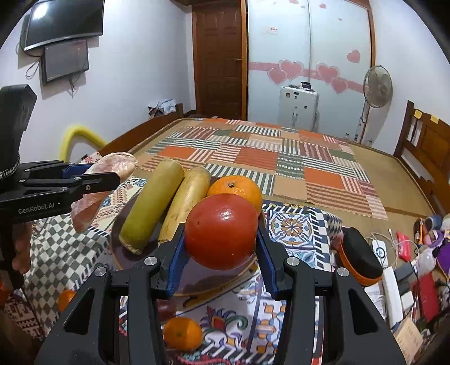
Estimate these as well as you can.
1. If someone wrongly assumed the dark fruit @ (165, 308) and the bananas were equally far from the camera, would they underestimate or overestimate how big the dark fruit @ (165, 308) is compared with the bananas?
overestimate
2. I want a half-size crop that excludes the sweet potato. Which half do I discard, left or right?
left
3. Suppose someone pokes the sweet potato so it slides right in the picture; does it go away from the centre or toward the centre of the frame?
toward the centre
